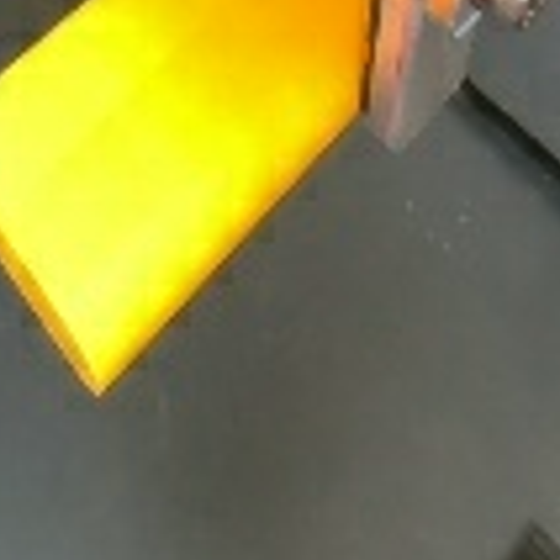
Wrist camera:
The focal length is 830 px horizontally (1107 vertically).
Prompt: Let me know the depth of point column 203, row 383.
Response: 31.9 cm.

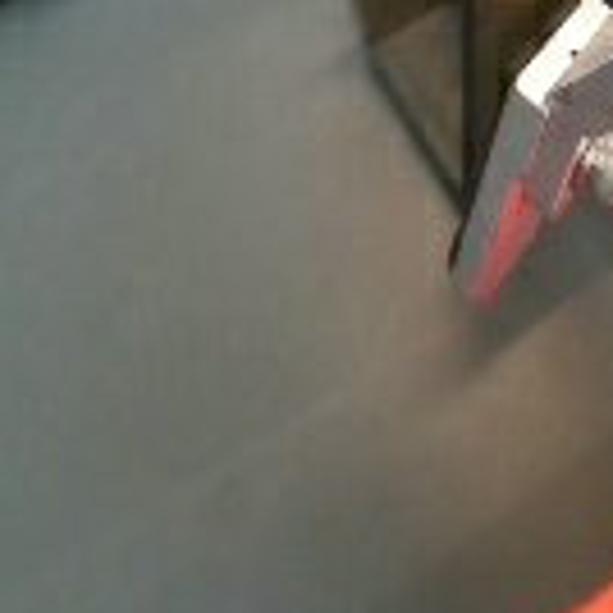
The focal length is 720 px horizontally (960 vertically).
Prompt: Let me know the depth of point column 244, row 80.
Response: 30.4 cm.

